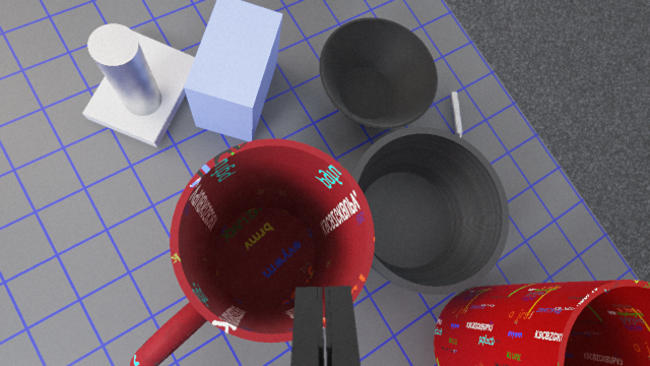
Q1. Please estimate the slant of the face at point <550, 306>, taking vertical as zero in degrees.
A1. 0 deg

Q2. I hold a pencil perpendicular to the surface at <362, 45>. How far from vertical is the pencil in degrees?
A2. 58 deg

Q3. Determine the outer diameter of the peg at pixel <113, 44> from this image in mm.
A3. 24 millimeters

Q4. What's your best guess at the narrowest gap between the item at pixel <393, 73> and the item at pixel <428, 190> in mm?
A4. 5 millimeters

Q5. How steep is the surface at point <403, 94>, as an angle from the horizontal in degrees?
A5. 56 deg

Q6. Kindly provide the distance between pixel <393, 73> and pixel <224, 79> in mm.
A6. 130 millimeters

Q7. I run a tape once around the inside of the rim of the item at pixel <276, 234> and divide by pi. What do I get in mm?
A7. 76 millimeters

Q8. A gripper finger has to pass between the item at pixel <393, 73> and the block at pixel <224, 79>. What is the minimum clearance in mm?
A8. 28 millimeters

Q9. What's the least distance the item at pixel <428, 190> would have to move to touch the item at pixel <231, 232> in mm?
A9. 9 millimeters

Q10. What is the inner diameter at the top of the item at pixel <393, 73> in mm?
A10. 77 millimeters

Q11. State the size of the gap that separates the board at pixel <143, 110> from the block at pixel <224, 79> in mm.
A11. 11 millimeters

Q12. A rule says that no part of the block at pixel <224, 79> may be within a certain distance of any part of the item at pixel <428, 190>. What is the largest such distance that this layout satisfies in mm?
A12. 67 millimeters

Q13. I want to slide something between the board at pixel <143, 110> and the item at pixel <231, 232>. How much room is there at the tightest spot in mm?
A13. 66 millimeters

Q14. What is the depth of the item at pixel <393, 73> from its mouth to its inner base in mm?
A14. 31 millimeters

